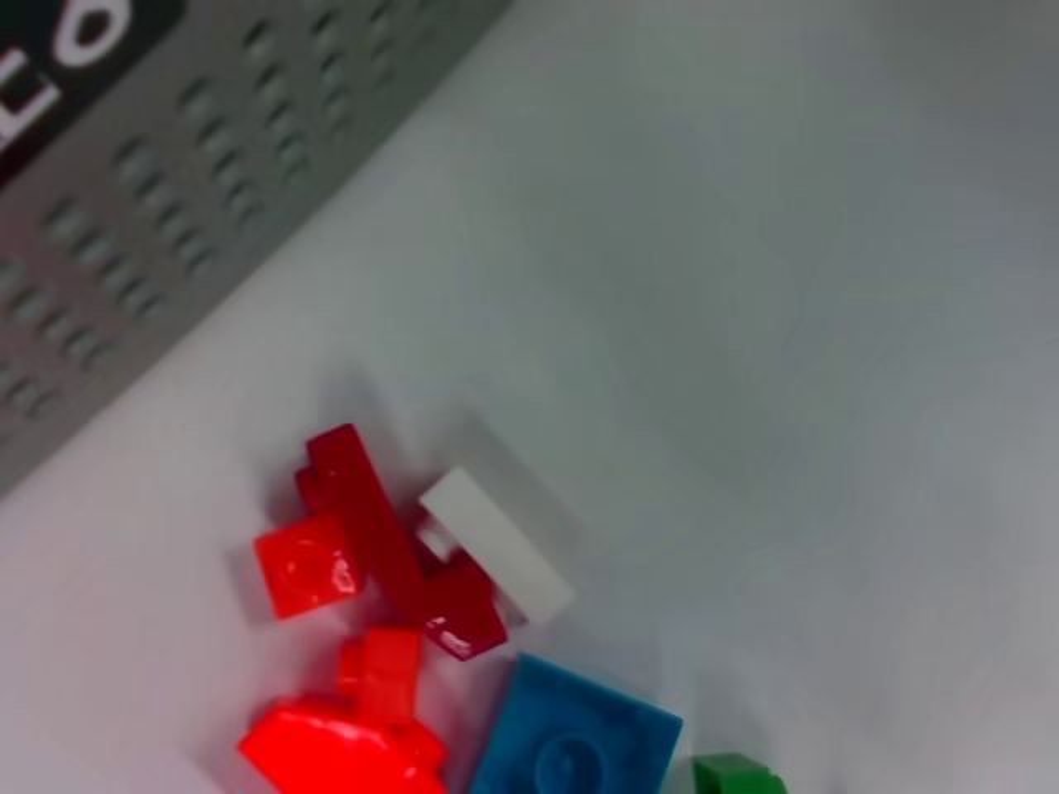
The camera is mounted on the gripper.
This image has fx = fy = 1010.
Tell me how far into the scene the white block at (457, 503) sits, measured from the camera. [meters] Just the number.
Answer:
0.180
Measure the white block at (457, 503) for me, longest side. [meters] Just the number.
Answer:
0.031
